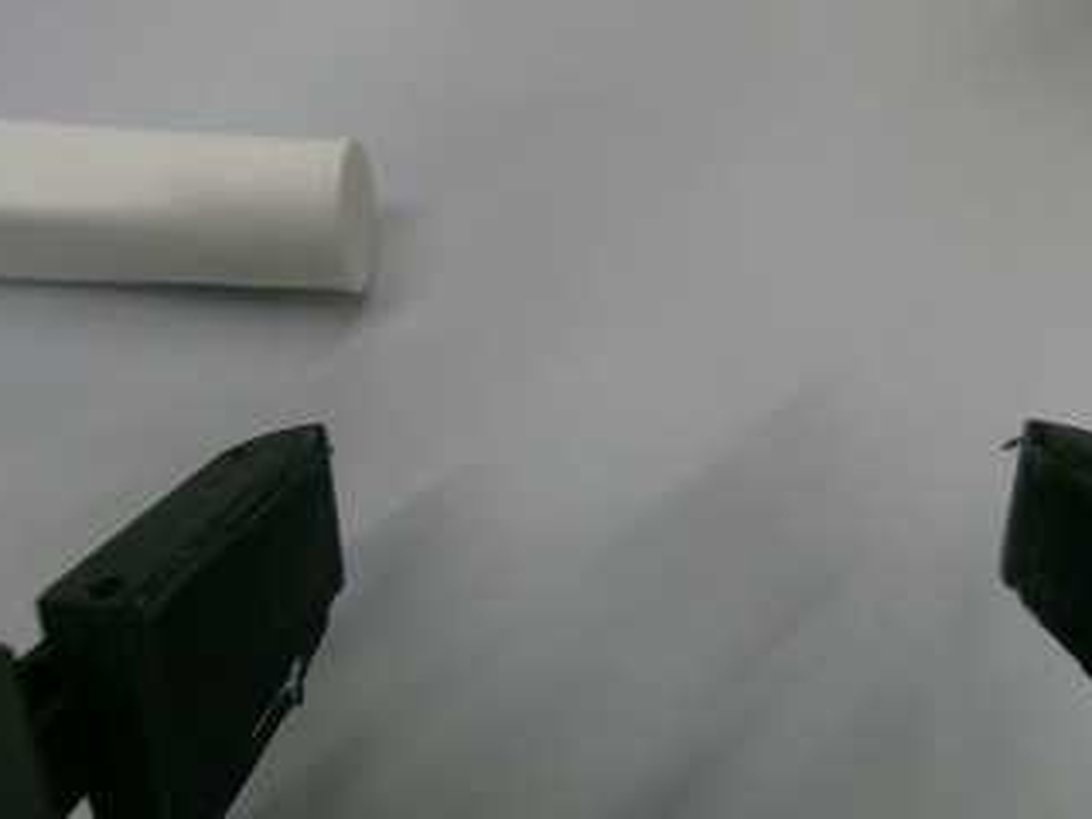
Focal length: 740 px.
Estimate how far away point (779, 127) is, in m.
0.159
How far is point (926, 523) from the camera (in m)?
0.126
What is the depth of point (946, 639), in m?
0.118
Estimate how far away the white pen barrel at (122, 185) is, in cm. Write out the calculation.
Real size ≈ 2.3 cm
Edge pixels: (119, 282), (124, 132)
Apparent size = √((124 − 119)² + (282 − 132)²) = 150 px
Distance = focal length × real size ÷ apparent size = 740 × 2.3 ÷ 150 = 11.3 cm
